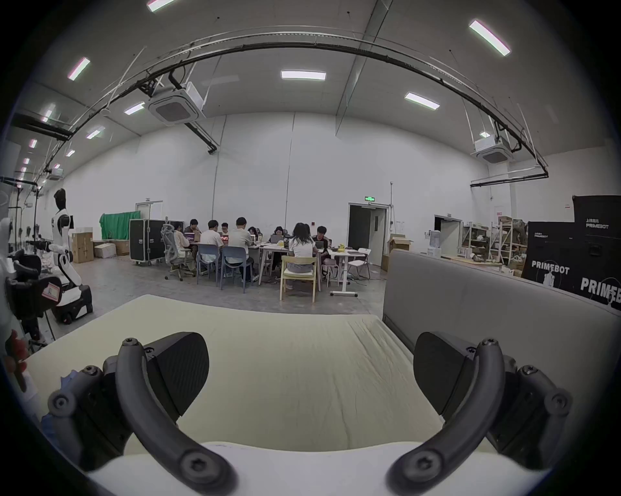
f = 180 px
Q: How far is the spot at pixel (410, 111) from me, looking through this camera? Measure in feet.
A: About 15.1 feet
Q: How far is the spot at pixel (430, 111) from me, looking through this camera? Measure in feet.
A: About 14.1 feet
Q: How far is the spot at pixel (292, 167) from me, looking through this camera? Measure in feet.
A: About 18.9 feet
Q: How far is the spot at pixel (223, 101) from me, looking through this camera? Measure in feet.
A: About 14.8 feet
